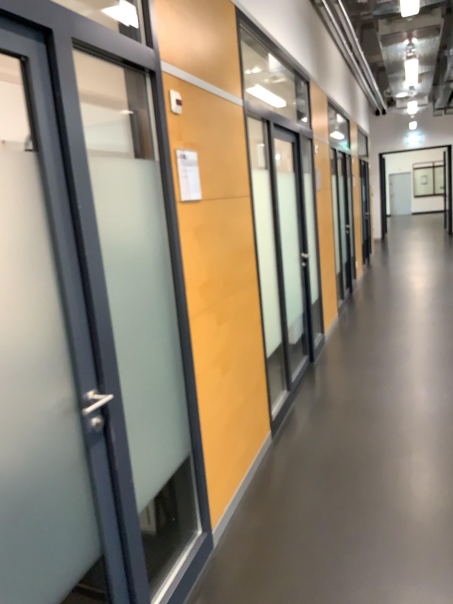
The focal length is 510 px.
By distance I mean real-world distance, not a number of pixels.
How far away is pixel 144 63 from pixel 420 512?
2350mm

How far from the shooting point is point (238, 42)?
305 cm

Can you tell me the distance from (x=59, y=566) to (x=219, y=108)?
213 cm

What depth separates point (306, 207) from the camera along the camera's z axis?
4426mm

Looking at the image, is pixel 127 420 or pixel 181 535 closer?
pixel 127 420

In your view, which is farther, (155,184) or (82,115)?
(155,184)

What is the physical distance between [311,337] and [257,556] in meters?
2.62

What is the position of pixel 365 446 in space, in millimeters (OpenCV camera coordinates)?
(862, 926, 3135)

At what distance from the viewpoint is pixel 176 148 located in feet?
6.97

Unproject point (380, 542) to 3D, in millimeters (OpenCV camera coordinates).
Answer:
(691, 1107, 2281)

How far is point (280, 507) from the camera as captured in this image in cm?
260

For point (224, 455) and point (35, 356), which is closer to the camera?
point (35, 356)

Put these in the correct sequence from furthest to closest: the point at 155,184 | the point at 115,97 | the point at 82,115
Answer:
the point at 115,97, the point at 155,184, the point at 82,115

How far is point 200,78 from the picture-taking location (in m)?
2.38

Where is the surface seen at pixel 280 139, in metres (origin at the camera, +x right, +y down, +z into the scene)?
(0.41, -1.16, 3.78)

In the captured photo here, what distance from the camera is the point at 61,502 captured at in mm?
1443

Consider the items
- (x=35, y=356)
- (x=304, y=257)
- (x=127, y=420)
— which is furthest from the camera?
(x=304, y=257)

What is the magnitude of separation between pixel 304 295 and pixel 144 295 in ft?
9.33

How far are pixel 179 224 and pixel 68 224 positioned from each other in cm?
72

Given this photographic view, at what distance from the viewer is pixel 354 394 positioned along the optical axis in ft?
12.9

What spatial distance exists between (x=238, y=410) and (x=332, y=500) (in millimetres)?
660

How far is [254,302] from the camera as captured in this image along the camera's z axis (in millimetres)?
3023

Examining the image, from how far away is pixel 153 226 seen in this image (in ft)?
6.45
